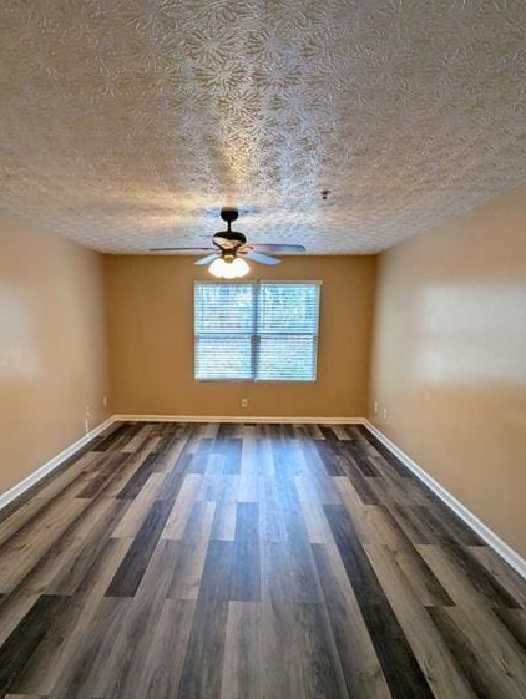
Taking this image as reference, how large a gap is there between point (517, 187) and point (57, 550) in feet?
12.7

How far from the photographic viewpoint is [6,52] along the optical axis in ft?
4.38

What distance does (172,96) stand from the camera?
64.1 inches

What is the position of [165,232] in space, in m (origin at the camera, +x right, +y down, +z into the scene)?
(-1.01, -1.14, 3.99)

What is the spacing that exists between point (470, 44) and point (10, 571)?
3.29 metres

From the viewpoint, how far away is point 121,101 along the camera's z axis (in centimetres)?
165

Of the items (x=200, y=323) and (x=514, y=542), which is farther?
(x=200, y=323)

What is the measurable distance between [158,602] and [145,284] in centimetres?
442

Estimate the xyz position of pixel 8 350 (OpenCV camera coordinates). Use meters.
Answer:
(-2.21, 0.03, 3.19)

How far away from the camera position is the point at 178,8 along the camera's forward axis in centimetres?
119

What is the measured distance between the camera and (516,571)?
239cm

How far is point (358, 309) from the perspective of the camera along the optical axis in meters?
5.72

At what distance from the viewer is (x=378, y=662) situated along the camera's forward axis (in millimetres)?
1641

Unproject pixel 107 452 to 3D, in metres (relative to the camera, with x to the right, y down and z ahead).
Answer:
(-1.85, 1.25, 4.33)

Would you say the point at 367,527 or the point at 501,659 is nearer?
the point at 501,659

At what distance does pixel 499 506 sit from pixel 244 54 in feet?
9.70

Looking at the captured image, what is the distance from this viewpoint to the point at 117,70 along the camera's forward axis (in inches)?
57.2

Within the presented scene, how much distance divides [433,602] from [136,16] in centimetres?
283

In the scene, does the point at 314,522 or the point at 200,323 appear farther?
the point at 200,323

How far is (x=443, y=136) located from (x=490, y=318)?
144cm

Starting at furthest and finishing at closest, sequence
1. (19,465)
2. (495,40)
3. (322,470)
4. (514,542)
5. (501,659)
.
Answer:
(322,470) > (19,465) > (514,542) > (501,659) > (495,40)

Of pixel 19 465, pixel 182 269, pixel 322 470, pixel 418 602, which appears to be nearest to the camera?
pixel 418 602

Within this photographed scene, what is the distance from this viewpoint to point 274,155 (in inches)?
87.5
